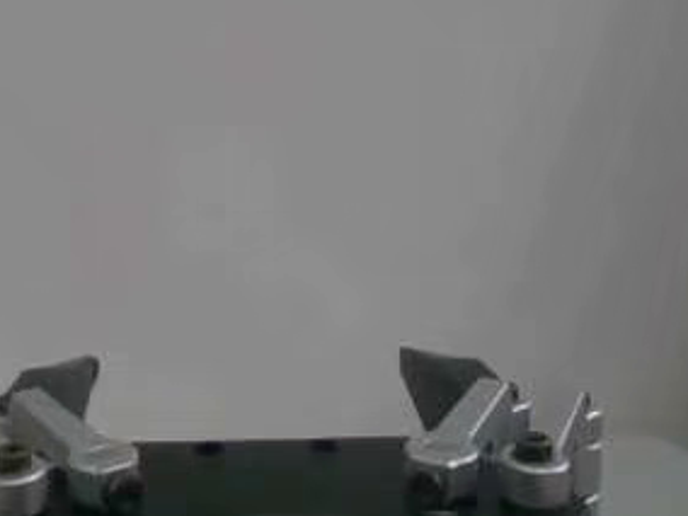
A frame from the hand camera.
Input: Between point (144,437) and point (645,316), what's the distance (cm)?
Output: 36.2
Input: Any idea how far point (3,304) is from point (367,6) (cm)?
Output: 31.3
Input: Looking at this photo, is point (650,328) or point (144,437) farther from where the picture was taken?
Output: point (650,328)
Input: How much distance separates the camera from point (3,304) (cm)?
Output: 49.7
